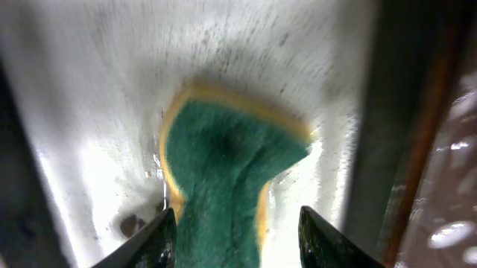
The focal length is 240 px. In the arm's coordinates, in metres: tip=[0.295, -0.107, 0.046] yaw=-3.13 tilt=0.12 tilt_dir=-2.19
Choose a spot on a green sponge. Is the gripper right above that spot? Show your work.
Green sponge: pixel (232, 142)
Spot straight below the gripper: (233, 178)
Gap right in the image ≈ 0.000 m
Gap up in the image ≈ 0.018 m
Image right, in the arm's axes = (cos(yaw), sin(yaw)) = (cos(-3.13), sin(-3.13)) = (-1.000, -0.012)
Image up, in the arm's axes = (-sin(yaw), cos(yaw)) = (0.012, -1.000)
Move = gap right × image right + gap up × image up = 0.000 × (-1.000, -0.012) + 0.018 × (0.012, -1.000) = (0.000, -0.018) m
New position = tip + move = (0.295, -0.107) + (0.000, -0.018) = (0.295, -0.125) m
Length of the move = √(0.000² + (-0.018)²) = 0.018 m
Lined up (within 0.02 m)? 0.018 < 0.02, so yes
